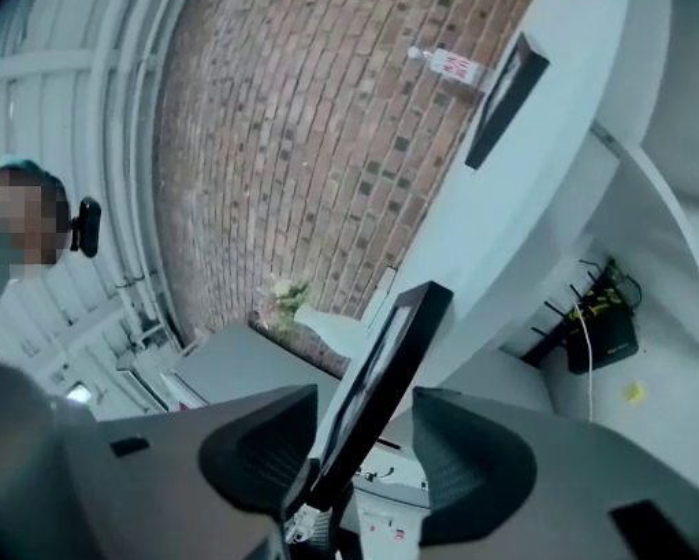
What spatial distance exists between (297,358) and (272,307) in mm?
777

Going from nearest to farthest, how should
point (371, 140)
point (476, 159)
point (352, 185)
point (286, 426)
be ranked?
point (286, 426) → point (476, 159) → point (371, 140) → point (352, 185)

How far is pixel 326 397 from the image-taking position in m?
1.02

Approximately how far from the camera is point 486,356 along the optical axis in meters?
0.63

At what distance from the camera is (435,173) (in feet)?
1.90

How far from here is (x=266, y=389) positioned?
94.5 centimetres

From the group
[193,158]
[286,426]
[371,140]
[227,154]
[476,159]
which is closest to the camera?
[286,426]

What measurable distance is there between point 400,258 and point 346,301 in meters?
0.33

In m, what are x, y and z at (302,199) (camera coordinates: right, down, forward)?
(-0.187, -0.322, 0.785)

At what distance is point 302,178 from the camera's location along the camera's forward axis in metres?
0.75

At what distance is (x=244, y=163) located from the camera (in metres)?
0.80

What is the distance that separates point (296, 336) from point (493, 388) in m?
1.02

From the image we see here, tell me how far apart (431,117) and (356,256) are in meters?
0.56

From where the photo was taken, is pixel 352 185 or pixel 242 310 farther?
pixel 242 310

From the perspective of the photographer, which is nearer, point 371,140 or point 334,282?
point 371,140

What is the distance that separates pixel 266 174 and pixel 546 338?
51.18 inches

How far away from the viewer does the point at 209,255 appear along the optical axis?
3.827 feet

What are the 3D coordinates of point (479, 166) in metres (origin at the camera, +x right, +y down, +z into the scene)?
(0.116, -0.103, 0.152)

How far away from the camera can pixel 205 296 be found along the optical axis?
1412 mm

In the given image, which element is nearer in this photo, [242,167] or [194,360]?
[242,167]

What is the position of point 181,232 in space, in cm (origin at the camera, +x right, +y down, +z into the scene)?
(-116.6, -33.2, 119.5)

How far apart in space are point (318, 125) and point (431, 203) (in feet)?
1.60

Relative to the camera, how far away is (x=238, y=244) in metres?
1.03
